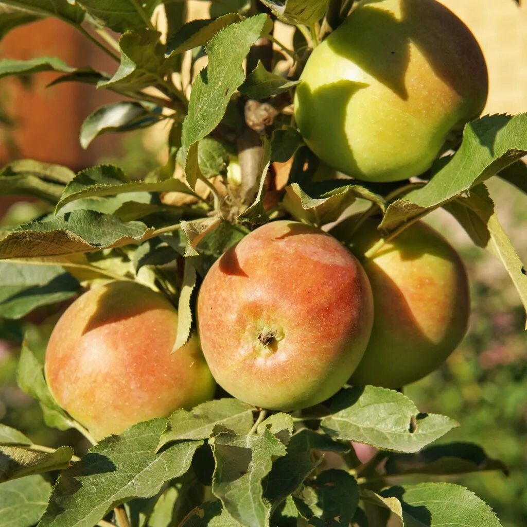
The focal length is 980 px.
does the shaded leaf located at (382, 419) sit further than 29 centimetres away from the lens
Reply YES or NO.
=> YES
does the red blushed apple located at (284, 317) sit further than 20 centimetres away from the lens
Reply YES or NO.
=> YES
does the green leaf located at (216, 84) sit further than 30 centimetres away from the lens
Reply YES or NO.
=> YES
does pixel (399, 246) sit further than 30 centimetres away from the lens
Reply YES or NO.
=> YES
